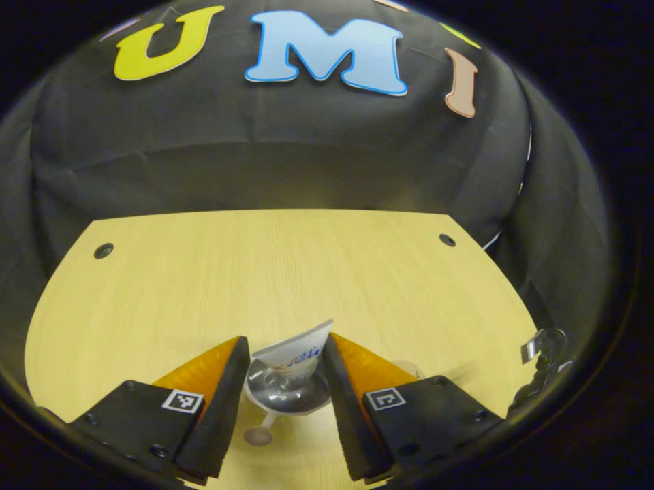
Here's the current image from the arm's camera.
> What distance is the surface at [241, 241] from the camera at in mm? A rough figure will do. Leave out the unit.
438
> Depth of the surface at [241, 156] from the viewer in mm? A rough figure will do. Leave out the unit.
478
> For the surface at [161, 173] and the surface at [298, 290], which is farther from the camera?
surface at [161, 173]
